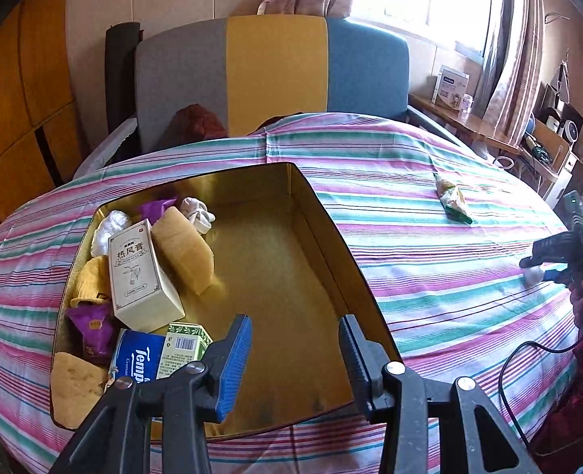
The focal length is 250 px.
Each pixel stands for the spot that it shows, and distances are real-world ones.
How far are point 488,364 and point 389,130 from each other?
454 millimetres

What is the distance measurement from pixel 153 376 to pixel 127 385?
0.362 feet

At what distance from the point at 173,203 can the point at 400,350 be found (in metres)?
0.297

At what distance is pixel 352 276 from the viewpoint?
0.199 metres

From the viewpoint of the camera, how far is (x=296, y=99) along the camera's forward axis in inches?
32.67

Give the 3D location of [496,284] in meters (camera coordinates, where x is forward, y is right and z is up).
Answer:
(0.251, 0.283, -0.060)

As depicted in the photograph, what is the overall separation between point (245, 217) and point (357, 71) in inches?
33.33

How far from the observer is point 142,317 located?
174 millimetres

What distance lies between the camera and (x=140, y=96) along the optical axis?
720 millimetres

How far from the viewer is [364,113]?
0.885 meters

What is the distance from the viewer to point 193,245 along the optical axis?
0.666 feet

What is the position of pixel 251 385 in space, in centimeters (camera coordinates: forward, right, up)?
(17.1, -3.3, -11.8)

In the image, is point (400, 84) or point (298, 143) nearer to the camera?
point (298, 143)

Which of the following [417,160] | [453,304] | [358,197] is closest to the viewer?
[453,304]

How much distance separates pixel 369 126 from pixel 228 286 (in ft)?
1.377

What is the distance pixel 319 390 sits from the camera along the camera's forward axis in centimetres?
16.9

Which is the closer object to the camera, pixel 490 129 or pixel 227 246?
pixel 227 246

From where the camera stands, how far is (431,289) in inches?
9.56

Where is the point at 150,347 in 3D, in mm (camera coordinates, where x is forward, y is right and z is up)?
(160, -114, -86)

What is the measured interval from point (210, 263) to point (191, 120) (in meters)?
0.748

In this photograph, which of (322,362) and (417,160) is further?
(417,160)

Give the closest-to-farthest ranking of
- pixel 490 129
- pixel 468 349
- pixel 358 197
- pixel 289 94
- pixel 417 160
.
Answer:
pixel 468 349 < pixel 358 197 < pixel 417 160 < pixel 289 94 < pixel 490 129

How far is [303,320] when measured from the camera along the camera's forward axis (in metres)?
0.214
